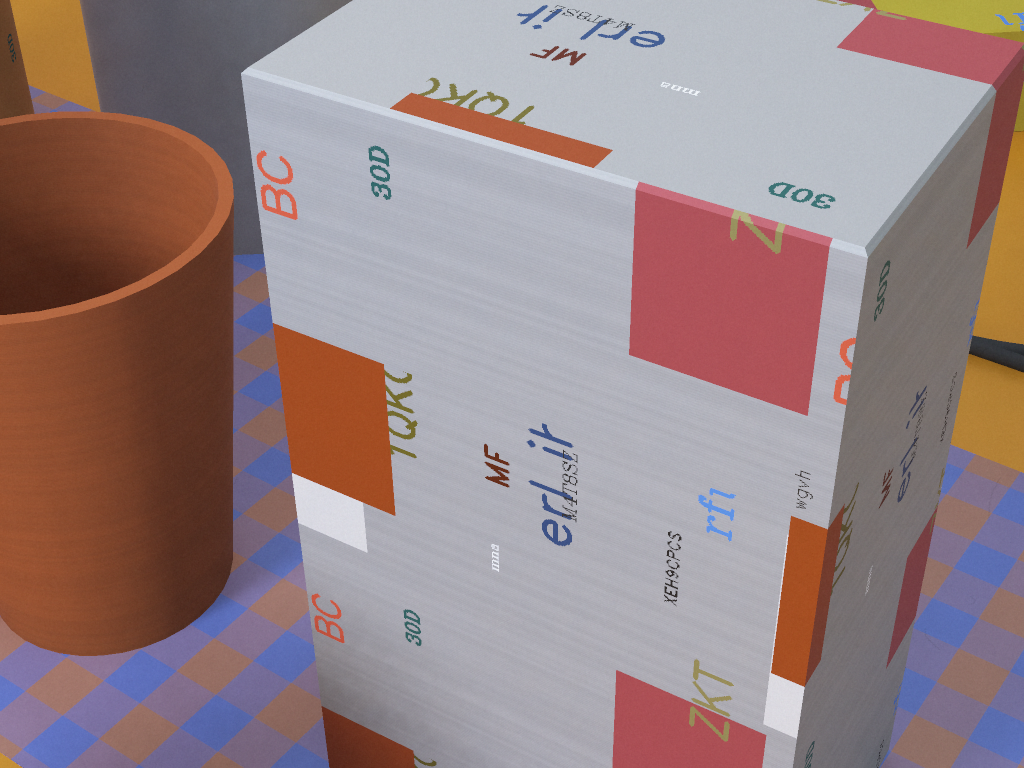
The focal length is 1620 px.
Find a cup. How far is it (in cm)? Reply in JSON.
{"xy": [113, 380], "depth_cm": 30.7}
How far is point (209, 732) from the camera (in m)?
0.343
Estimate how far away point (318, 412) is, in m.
0.268
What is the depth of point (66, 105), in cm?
56.3
